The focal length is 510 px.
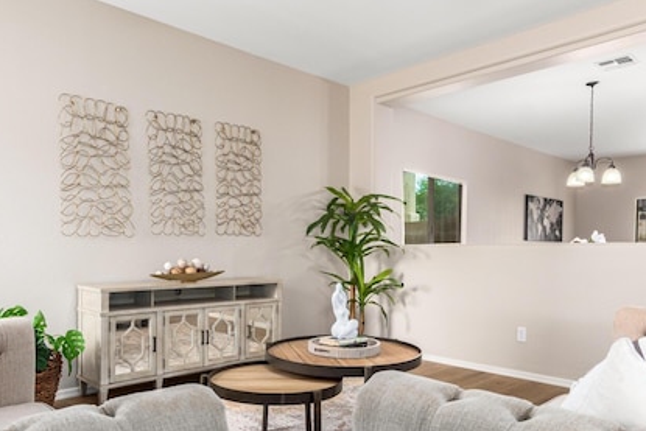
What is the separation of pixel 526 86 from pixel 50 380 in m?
4.91

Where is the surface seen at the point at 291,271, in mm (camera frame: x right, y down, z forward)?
(-301, 550, 4850)

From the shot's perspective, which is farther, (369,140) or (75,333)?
(369,140)

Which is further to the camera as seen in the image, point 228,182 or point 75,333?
point 228,182

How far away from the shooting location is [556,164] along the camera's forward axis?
8.68m

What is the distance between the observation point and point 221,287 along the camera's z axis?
3.97m

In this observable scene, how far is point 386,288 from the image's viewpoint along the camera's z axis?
16.3 ft

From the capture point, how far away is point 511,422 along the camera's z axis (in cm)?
88

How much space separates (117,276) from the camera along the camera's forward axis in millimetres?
3678

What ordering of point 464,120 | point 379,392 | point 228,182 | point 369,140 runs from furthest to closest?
point 464,120, point 369,140, point 228,182, point 379,392

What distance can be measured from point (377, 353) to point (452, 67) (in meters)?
2.87

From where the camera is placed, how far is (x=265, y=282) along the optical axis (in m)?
4.15

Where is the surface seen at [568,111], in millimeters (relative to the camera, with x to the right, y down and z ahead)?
(2859, -1193, 6055)

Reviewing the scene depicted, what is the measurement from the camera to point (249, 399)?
207 centimetres

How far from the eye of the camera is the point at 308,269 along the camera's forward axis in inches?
198

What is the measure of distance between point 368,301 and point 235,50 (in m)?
2.66

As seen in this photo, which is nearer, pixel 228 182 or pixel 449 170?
pixel 228 182

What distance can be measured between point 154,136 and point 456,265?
9.35 feet

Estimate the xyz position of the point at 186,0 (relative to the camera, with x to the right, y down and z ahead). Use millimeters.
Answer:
(-971, -1507, 3700)

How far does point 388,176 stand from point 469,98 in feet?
4.26

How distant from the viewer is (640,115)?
6.19 m

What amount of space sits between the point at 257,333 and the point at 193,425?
3.13 metres

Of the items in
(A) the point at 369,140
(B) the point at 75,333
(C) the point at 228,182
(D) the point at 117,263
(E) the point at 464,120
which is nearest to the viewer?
(B) the point at 75,333
